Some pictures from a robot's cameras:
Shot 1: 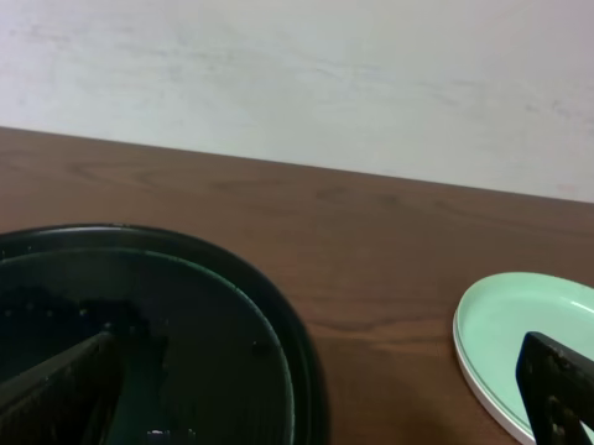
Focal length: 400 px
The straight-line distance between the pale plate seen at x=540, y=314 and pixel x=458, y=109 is 31.9 cm.
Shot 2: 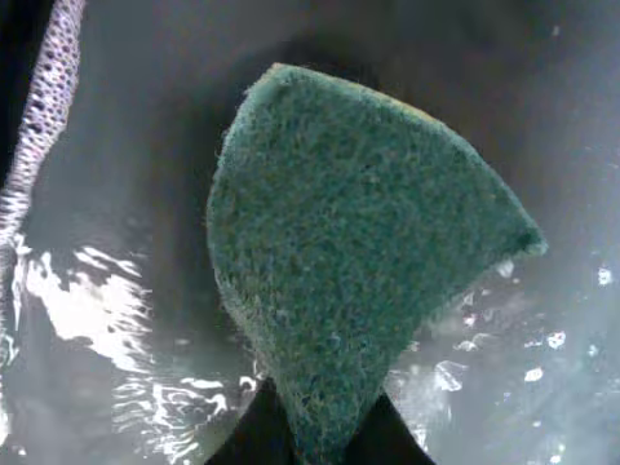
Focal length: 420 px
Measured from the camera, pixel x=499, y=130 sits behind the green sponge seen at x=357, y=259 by 2.0 cm.
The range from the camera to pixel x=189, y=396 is 10.2 cm.
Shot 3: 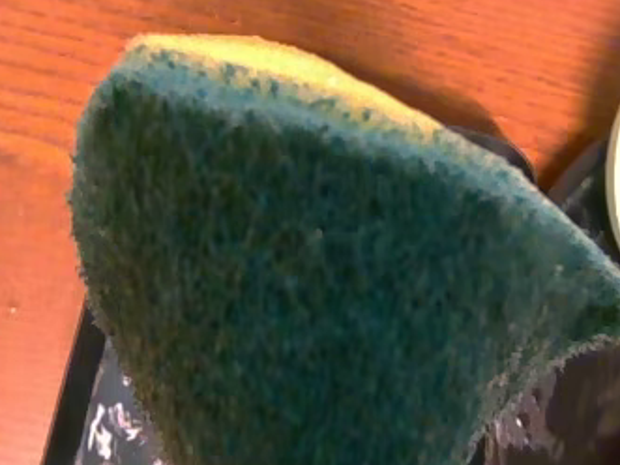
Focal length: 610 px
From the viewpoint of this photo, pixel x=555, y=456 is 30.9 cm away.
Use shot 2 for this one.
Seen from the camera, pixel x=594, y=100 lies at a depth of 9.2 cm.
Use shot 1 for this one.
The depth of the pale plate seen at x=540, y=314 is 35.0 cm.
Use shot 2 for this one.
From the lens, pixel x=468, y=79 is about 9.0 cm away.
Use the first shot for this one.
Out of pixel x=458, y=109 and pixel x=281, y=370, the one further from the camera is pixel x=458, y=109.
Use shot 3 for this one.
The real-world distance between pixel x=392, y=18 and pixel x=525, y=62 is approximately 7.8 cm.
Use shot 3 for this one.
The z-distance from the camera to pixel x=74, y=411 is 27.6 cm.
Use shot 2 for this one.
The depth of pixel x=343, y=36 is 8.5 cm.
